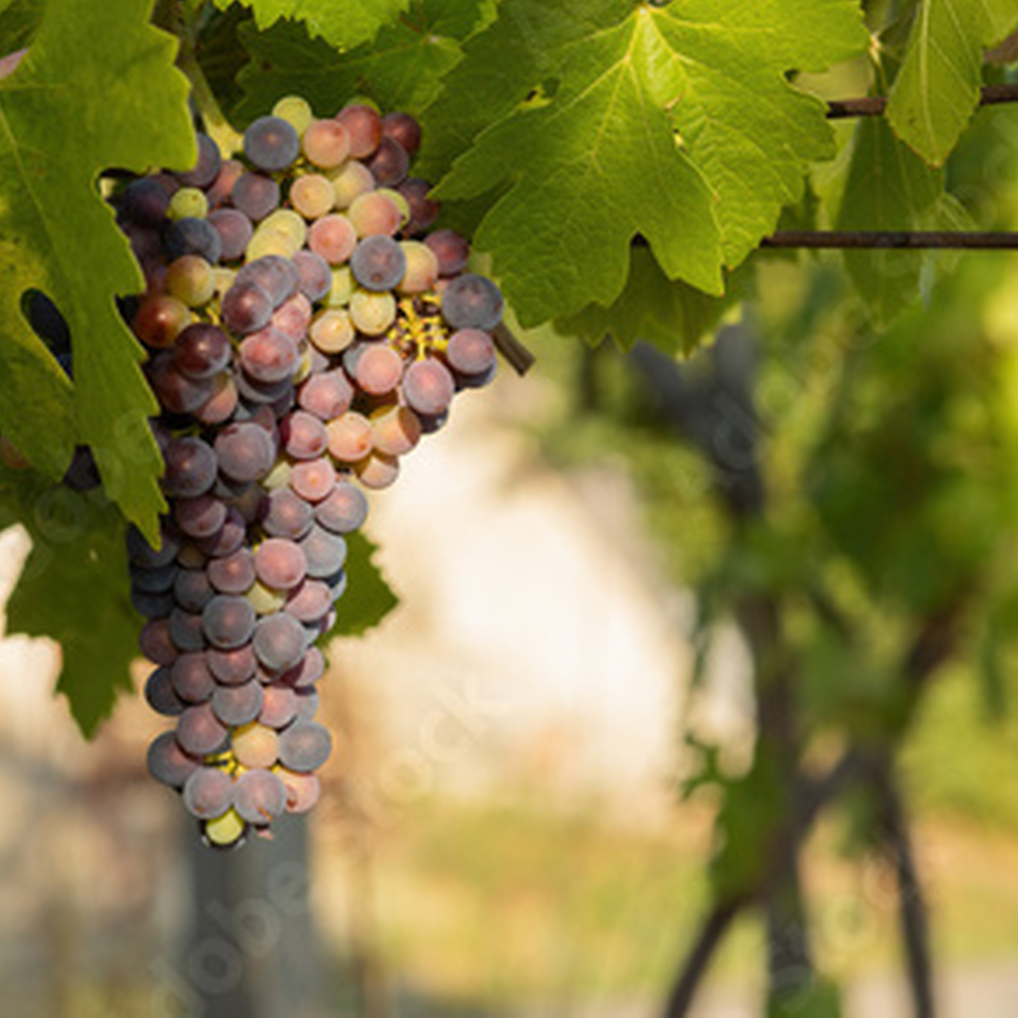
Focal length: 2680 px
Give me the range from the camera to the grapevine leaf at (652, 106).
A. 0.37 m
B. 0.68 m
B

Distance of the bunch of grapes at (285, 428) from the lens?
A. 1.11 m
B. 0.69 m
B

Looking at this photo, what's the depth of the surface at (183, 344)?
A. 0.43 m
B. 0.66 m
B

